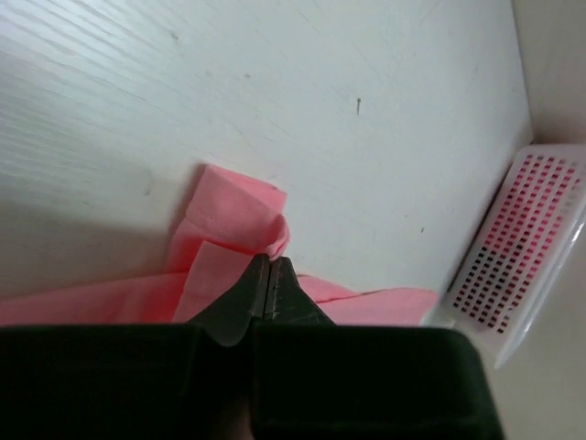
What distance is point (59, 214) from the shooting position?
12.7 cm

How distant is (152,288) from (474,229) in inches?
19.58

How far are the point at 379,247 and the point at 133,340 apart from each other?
1.004ft

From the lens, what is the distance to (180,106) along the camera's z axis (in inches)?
5.65

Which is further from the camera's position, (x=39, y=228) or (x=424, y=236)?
(x=424, y=236)

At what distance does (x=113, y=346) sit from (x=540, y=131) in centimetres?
65.2

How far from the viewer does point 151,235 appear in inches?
6.16

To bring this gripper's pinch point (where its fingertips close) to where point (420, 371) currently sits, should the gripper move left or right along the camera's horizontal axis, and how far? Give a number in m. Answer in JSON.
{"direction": "right", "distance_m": 0.017}

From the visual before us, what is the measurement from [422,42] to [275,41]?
13.7 centimetres

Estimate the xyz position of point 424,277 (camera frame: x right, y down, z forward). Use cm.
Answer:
(17.3, 6.7, 44.8)

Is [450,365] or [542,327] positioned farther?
[542,327]

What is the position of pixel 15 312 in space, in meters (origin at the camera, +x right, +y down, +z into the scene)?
(-0.098, 0.032, 0.128)

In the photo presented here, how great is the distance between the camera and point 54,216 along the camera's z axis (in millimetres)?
126

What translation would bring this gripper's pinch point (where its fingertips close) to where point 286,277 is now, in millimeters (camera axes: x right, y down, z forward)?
(5, 1, -34)

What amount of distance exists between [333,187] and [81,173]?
15.3cm

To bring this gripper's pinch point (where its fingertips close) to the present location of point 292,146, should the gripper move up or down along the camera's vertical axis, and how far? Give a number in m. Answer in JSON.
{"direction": "up", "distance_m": 0.059}

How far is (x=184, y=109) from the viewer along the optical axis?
14.5 cm

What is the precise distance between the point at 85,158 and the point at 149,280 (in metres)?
0.060

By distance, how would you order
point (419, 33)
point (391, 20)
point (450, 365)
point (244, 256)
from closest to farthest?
point (450, 365), point (244, 256), point (391, 20), point (419, 33)

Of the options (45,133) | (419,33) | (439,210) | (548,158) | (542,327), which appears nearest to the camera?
(45,133)

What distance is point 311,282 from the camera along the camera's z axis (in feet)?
0.859

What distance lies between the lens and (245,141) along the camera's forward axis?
173 millimetres

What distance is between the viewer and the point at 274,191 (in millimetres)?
199

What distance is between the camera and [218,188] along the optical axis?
168 mm

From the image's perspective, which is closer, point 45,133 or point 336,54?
point 45,133

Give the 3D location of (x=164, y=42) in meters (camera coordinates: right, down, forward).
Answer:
(-0.044, -0.066, 0.130)

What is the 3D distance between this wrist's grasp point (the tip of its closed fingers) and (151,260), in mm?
57
